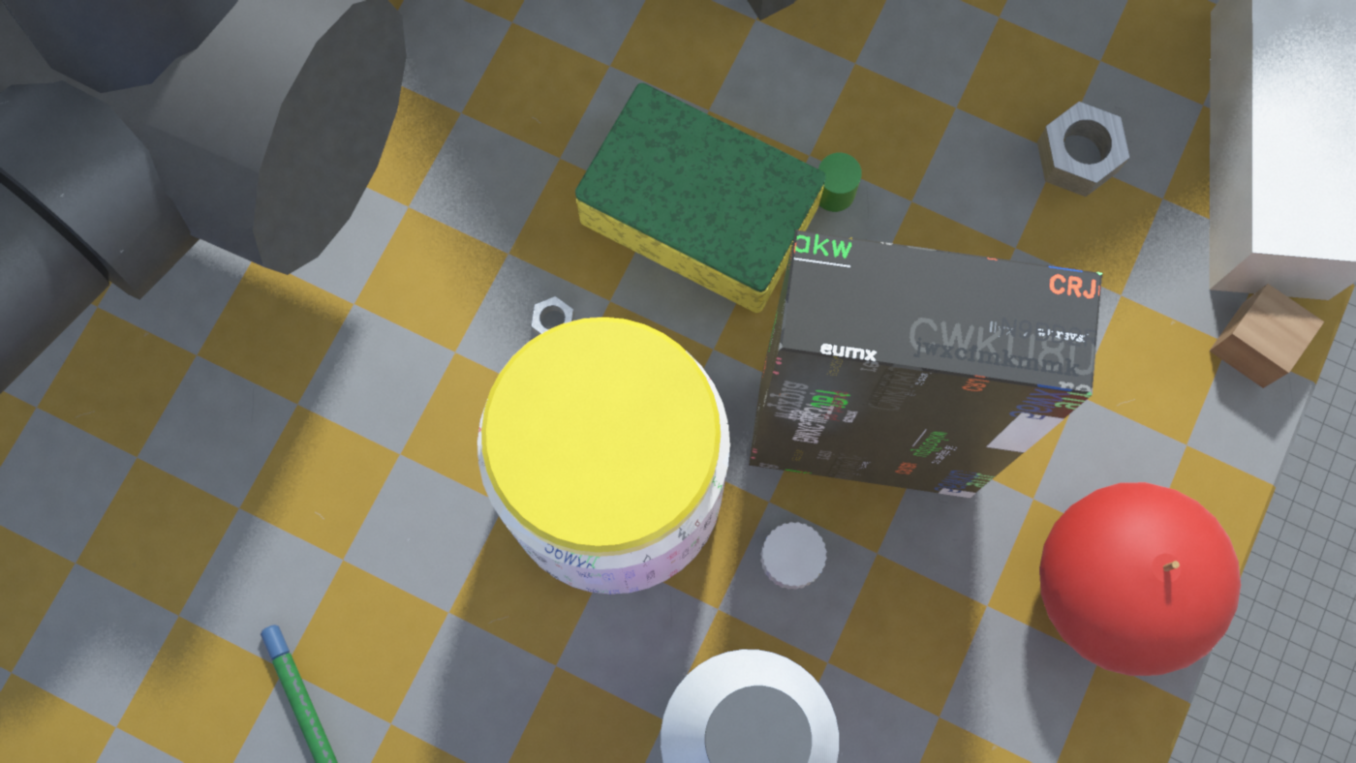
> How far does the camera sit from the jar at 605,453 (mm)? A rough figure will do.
493
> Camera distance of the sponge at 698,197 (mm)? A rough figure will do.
595
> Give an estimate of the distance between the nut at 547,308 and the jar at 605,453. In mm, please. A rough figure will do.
137
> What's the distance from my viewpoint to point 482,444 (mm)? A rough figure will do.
495
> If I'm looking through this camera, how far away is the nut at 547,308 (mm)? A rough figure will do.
615
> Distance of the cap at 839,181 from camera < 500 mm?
no
